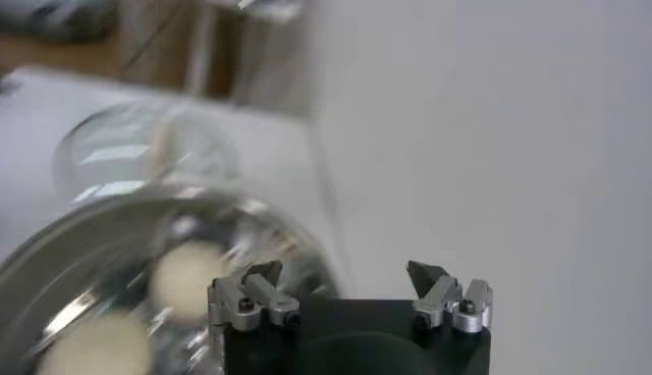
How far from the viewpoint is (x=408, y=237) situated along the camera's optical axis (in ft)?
1.628

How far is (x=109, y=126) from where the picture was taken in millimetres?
622

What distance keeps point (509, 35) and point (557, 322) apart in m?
0.302

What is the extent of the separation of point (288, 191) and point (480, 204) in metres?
0.410

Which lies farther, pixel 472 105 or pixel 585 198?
pixel 472 105

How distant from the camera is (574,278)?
29.4 centimetres

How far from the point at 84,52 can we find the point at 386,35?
1.517 meters

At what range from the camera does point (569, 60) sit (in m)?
0.312

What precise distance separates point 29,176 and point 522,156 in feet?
2.248

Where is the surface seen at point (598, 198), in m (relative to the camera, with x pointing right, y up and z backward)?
(0.229, -0.008, -0.282)

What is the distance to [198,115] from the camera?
736 millimetres

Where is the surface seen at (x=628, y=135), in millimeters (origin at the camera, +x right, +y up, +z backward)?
(241, 44, -267)

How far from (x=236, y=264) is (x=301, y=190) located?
0.368 meters

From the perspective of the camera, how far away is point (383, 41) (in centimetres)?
60.4

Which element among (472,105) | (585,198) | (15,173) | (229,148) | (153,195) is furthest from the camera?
(229,148)

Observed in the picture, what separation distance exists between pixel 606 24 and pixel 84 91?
810mm

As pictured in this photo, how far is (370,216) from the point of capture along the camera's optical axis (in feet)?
1.941

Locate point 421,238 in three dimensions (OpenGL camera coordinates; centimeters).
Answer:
(12.9, -7.1, -47.1)

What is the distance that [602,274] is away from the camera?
0.275m

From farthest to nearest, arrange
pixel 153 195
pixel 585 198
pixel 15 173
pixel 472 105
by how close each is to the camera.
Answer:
pixel 15 173 → pixel 472 105 → pixel 153 195 → pixel 585 198

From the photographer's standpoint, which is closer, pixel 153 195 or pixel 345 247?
pixel 153 195

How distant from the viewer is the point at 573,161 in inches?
11.89

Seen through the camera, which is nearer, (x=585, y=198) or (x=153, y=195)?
(x=585, y=198)
